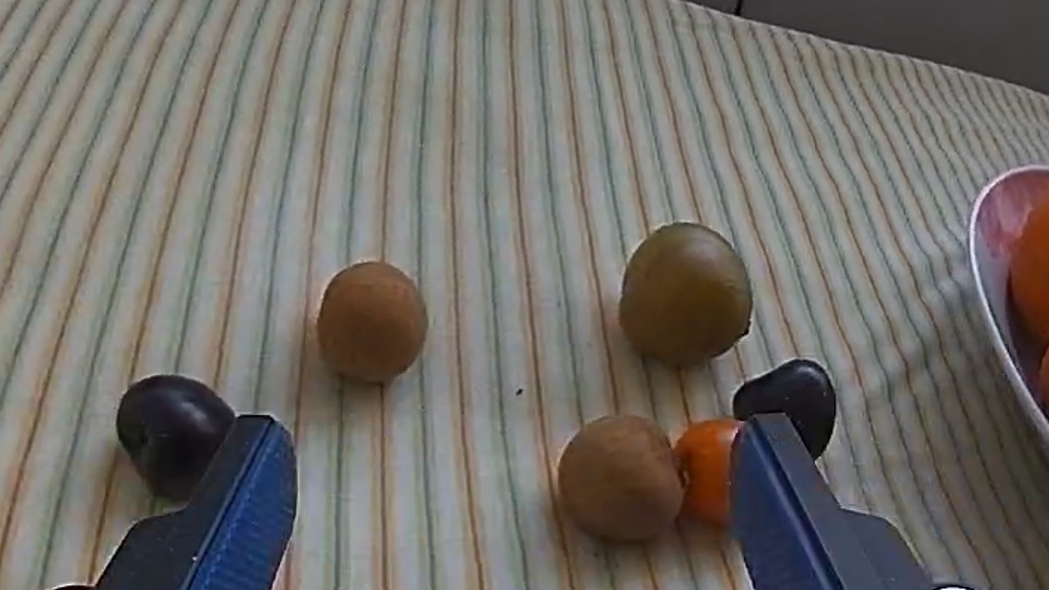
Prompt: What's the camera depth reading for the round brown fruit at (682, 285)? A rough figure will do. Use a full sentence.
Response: The camera's distance to the round brown fruit at (682, 285) comes out to 21 centimetres.

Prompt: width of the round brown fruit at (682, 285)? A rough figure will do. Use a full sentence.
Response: The round brown fruit at (682, 285) is approximately 3 centimetres in width.

